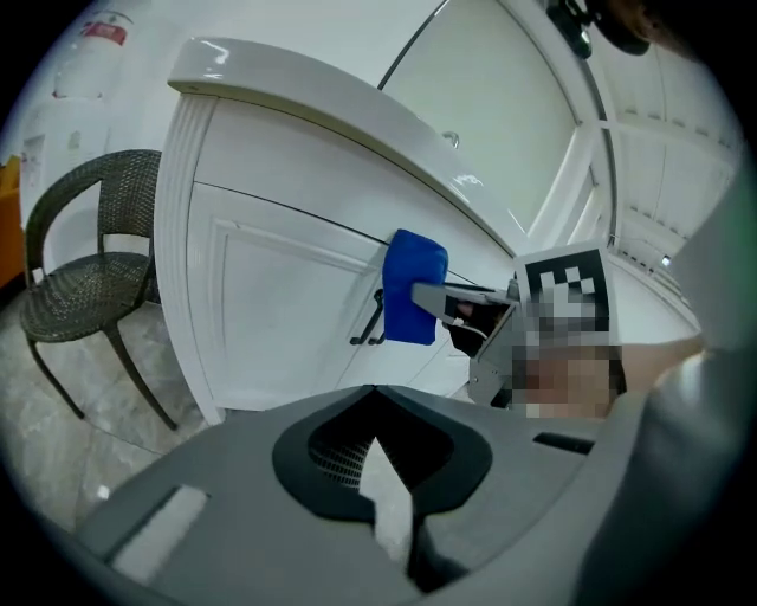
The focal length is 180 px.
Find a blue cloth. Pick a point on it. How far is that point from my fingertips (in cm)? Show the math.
Where the fingertips would meet: at (389, 381), depth ≈ 11.0 cm
Blue cloth: at (414, 257), depth ≈ 21.4 cm
Ahead = object depth − fingertip depth = 21.4 − 11.0 = 10.4 cm
Right of the fingertips ≈ 3.7 cm
Down from the fingertips ≈ -10.6 cm
Straight-line distance = √(ahead² + right² + down²) = √(10.4² + 3.7² + (-10.6)²) = 15.3 cm
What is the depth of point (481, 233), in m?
0.278
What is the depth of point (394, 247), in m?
0.219
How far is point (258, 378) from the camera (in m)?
0.311
